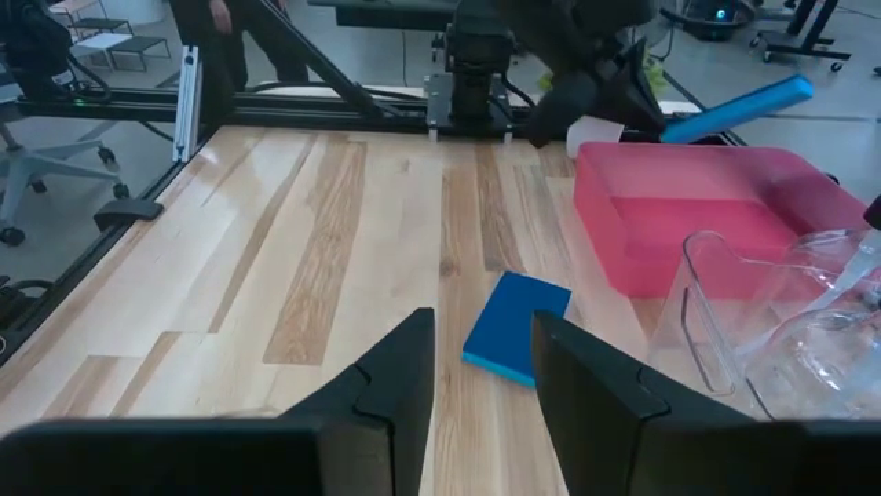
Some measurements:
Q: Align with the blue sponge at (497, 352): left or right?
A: Right
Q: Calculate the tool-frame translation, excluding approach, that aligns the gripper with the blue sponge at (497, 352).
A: 0.033 m to the right, 0.141 m down
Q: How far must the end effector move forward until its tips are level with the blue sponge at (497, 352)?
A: 0.201 m
